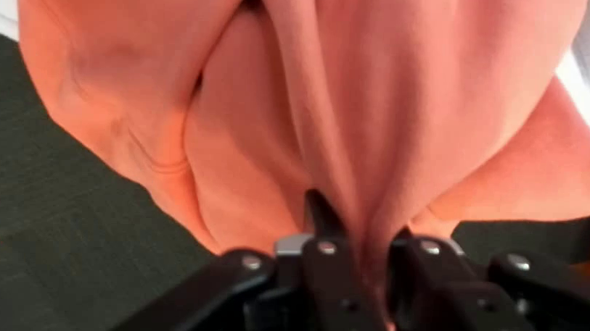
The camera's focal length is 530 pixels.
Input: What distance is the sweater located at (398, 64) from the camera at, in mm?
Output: 174 mm.
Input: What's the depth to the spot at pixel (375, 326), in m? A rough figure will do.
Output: 0.09 m.
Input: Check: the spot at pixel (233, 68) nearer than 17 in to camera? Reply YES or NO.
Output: YES.
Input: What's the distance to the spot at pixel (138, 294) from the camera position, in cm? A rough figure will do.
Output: 148 cm.
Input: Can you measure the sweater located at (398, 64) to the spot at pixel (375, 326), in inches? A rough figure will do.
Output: 4 in.
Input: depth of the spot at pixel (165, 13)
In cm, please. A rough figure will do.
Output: 18 cm.
